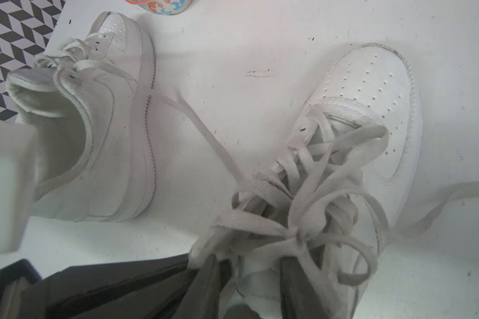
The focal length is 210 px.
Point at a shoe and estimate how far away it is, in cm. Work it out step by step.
Location: (82, 95)
Edges: (80, 40), (81, 220)
Apparent size = √((81 - 80)² + (220 - 40)²) = 180 px
True size ≈ 17.8 cm
Depth = focal length × true size / apparent size = 210 × 17.8 / 180 = 20.8 cm
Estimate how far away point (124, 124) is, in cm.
23.7
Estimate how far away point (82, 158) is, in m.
0.193
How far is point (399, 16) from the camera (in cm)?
21.1
